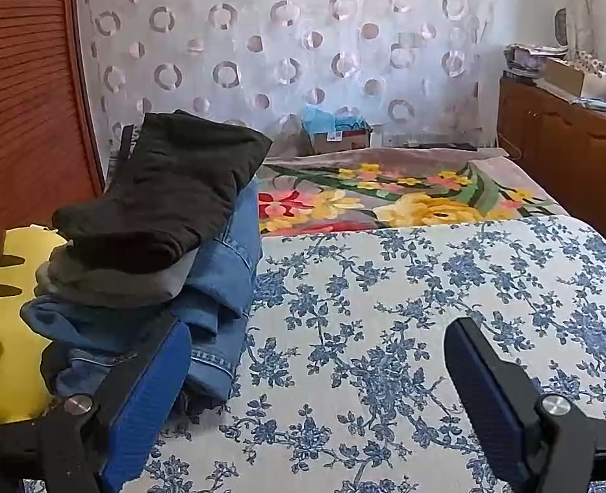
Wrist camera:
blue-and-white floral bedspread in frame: yep
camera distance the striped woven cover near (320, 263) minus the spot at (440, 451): no striped woven cover visible
